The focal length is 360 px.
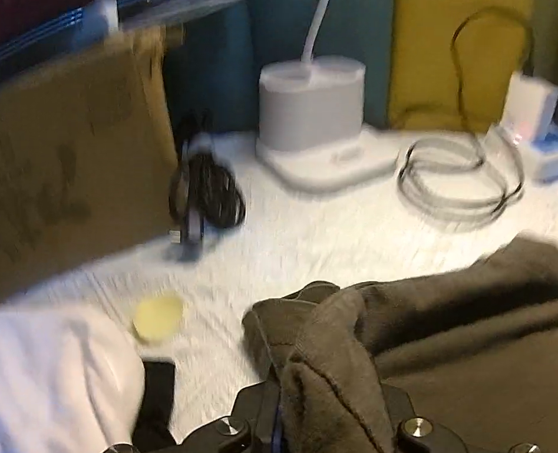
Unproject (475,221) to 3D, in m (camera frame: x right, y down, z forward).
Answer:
(0.139, -0.006, 0.232)

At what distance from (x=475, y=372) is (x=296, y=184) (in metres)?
0.18

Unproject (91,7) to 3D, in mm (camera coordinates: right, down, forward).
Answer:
(-119, -138, 172)

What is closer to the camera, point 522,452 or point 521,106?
point 522,452

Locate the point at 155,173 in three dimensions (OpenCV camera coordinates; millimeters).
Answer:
(-79, -35, 222)

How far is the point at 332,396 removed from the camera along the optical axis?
0.249 ft

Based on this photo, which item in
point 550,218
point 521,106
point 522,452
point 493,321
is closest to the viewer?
point 522,452

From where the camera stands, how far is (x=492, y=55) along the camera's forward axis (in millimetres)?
271

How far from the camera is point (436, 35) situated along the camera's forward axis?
27.6cm

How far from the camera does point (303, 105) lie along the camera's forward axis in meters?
0.28

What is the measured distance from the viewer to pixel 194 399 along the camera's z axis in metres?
0.15

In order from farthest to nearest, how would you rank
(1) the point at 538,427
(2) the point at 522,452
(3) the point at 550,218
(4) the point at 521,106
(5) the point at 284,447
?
(4) the point at 521,106
(3) the point at 550,218
(1) the point at 538,427
(5) the point at 284,447
(2) the point at 522,452

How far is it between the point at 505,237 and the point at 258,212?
0.17 m

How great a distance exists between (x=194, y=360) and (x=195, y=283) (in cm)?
5.2

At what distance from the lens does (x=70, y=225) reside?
0.22 metres

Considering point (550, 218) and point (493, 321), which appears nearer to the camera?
point (493, 321)

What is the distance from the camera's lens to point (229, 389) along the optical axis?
154 millimetres

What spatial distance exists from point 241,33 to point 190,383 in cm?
26.8

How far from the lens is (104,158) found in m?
0.20

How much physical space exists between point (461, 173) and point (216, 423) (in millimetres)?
280

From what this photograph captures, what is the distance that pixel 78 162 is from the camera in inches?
7.77

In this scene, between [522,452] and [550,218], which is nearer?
[522,452]

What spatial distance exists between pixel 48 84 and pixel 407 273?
236 millimetres
